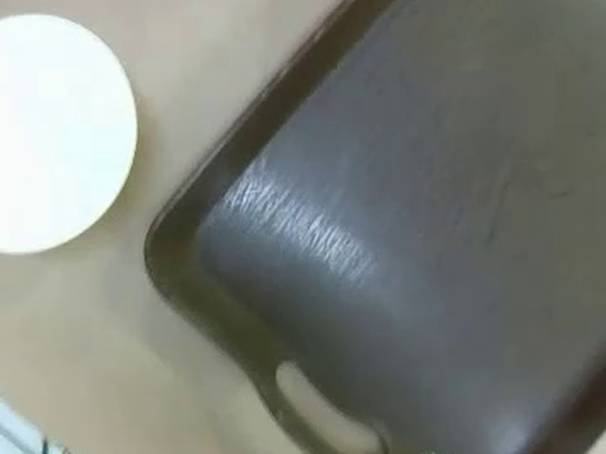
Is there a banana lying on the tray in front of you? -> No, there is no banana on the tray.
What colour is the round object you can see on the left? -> The round object on the left is white.
Could you figure out which of the white bowl @ (24,135) and the surface at (317,407) is farther away? -> That's the surface at (317,407).
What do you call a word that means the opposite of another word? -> A word that means the opposite of another word is called an antonym.
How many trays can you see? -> I can see one tray.
Give the depth of the dark brown tray @ (485,169) relative to the camera. -> 0.35 m or so.
